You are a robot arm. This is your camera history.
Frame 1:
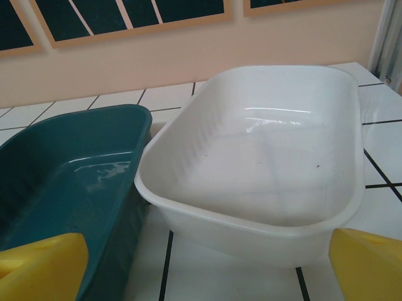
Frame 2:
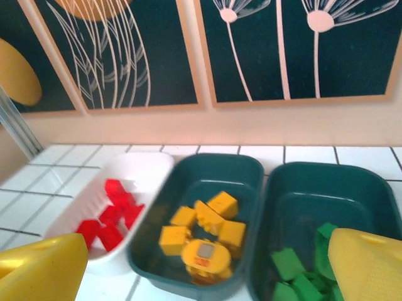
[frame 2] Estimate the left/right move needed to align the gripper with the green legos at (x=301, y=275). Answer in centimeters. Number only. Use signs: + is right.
+11.8
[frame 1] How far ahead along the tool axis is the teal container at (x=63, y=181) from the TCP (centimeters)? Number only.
18.0
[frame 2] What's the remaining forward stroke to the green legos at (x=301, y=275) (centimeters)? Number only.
13.0
